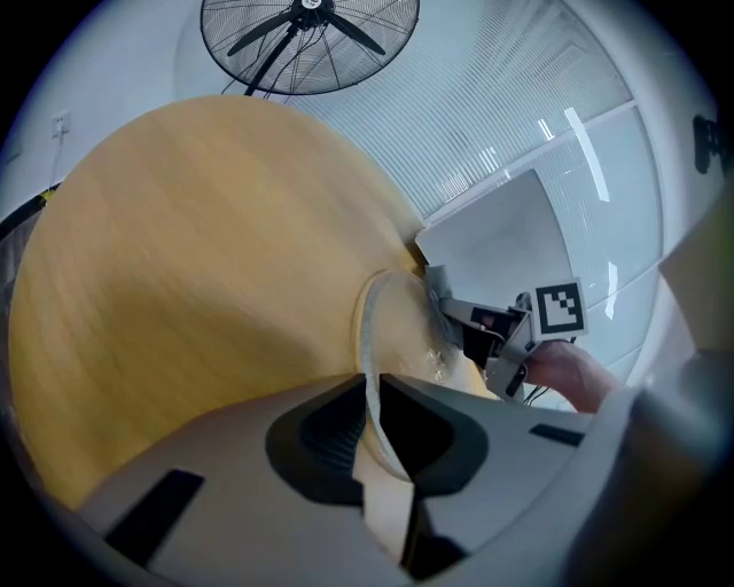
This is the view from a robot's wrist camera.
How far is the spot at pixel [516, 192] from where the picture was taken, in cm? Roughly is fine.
20 centimeters
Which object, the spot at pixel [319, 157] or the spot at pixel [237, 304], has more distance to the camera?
the spot at pixel [319, 157]
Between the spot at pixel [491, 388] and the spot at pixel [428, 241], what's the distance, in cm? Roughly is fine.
25 centimeters
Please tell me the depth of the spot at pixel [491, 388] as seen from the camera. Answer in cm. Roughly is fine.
17 centimeters
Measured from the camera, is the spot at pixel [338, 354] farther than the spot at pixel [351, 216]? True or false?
false
